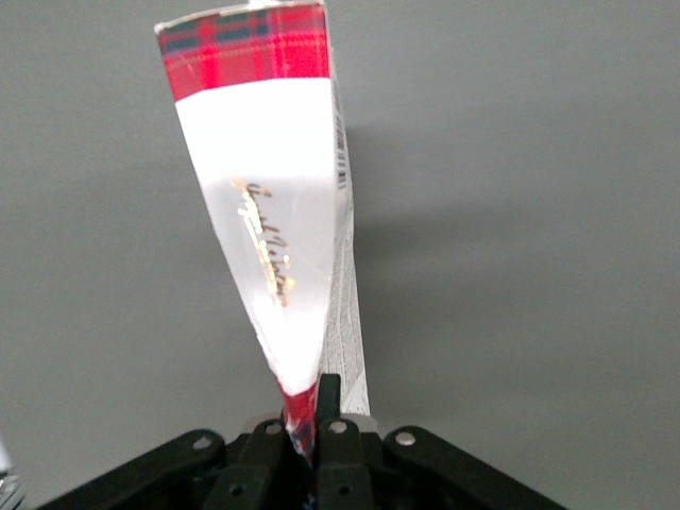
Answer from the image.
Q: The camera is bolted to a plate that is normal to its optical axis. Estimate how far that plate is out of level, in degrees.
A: 16
